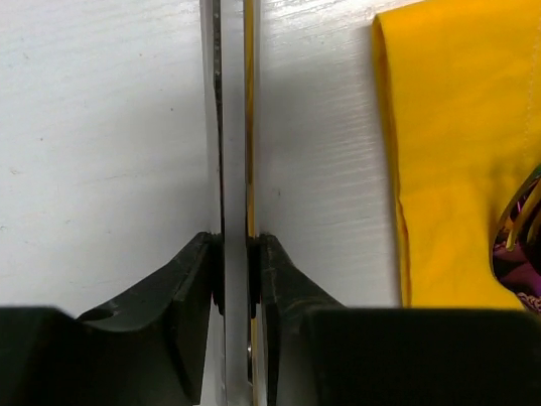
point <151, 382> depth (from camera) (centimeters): 6.4
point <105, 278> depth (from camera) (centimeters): 15.8
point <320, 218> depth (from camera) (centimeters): 14.5
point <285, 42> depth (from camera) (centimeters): 12.3
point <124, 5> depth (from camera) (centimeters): 12.0
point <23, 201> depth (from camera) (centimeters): 14.7
